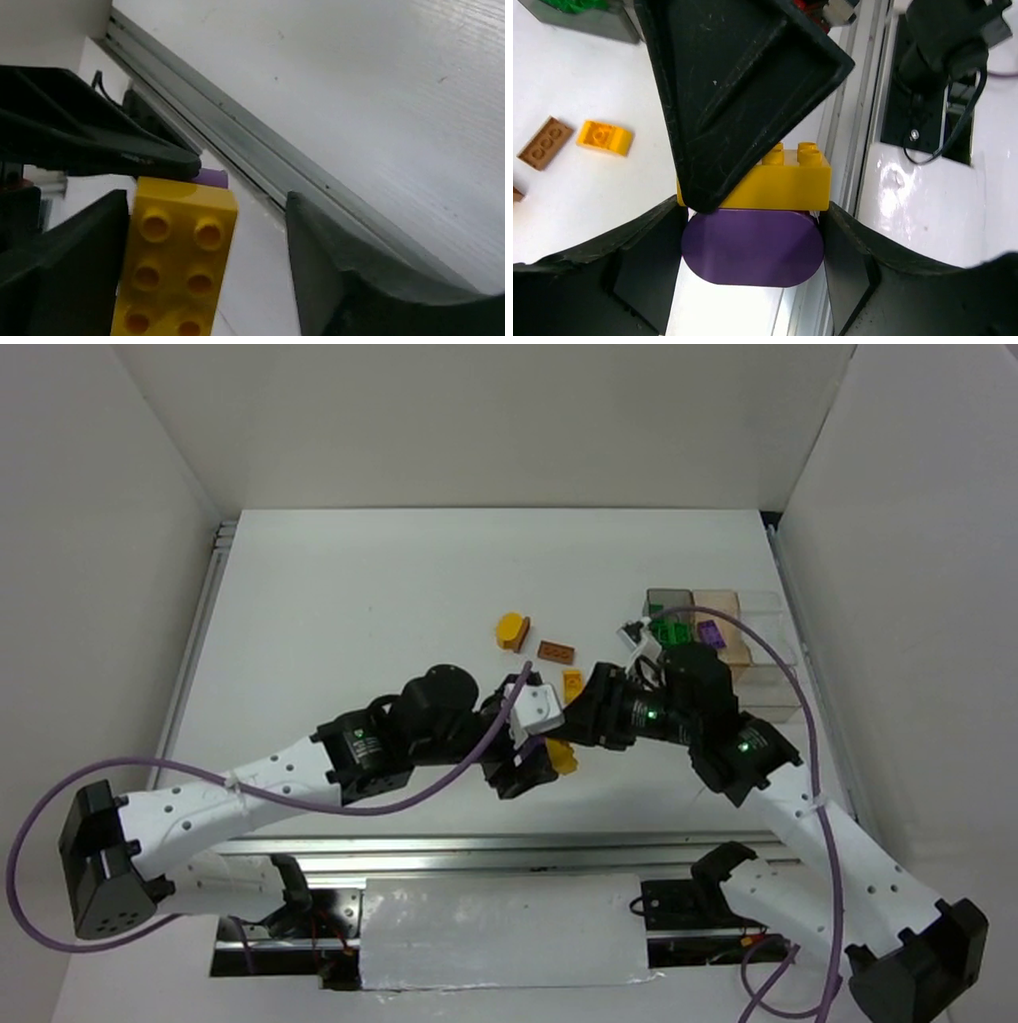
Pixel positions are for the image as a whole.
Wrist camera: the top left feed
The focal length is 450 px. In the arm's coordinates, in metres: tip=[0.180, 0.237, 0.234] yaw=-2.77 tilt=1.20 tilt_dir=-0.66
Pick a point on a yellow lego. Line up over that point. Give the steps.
Yellow lego: at (175, 294)
Spot straight below the gripper: (212, 200)
Gap right in the picture ≈ 0.004 m
Gap up in the picture ≈ -0.027 m
Picture right, in the arm's axes = (cos(yaw), sin(yaw)) = (cos(-2.77), sin(-2.77)) = (-0.932, -0.363)
Picture up, in the arm's axes = (-sin(yaw), cos(yaw)) = (0.363, -0.932)
Move = gap right · picture right + gap up · picture up = 0.004 · (-0.932, -0.363) + (-0.027) · (0.363, -0.932) = (-0.014, 0.024) m
Target = tip + move = (0.180, 0.237) + (-0.014, 0.024) = (0.166, 0.261) m
Distance to move = √((-0.014)² + 0.024²) = 0.028 m
Lined up before moving (within 0.02 m)? 0.028 ≥ 0.02, so no
